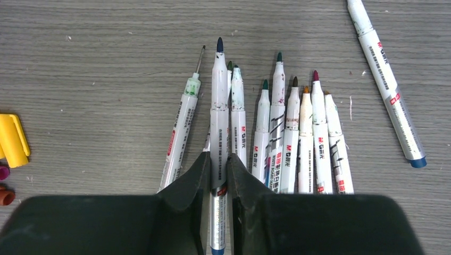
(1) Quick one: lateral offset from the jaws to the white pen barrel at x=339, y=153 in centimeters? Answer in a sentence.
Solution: The sideways correction needed to align the end effector with the white pen barrel at x=339, y=153 is 8.3 cm to the right.
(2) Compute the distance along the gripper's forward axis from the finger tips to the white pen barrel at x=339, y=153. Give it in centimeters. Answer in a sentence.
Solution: The forward offset of the white pen barrel at x=339, y=153 from the gripper's fingertips along the gripper's pointing direction is 0.7 cm.
